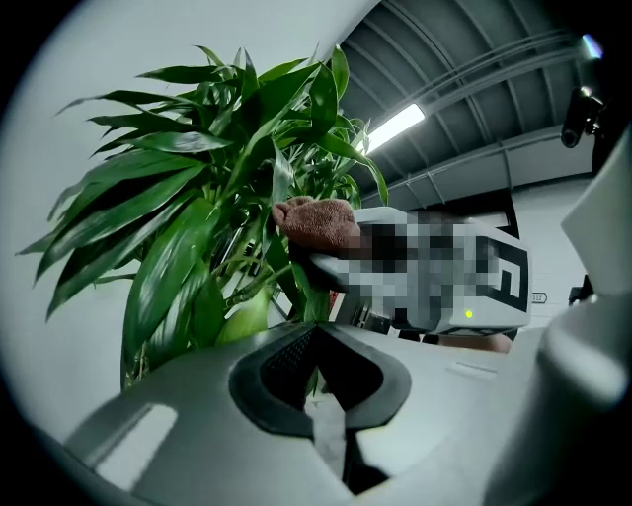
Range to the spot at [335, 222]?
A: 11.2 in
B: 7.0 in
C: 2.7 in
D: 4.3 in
D
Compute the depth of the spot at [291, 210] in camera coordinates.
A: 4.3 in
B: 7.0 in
A
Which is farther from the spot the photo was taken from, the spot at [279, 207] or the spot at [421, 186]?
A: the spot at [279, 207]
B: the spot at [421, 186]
B
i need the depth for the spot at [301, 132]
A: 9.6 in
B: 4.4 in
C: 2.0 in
A
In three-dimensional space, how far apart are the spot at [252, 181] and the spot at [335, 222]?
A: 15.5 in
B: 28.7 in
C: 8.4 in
C
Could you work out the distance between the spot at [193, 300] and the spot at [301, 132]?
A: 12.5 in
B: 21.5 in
A
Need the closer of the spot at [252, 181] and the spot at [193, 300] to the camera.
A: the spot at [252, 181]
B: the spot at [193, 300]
B
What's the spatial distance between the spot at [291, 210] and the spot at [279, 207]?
0.5 in
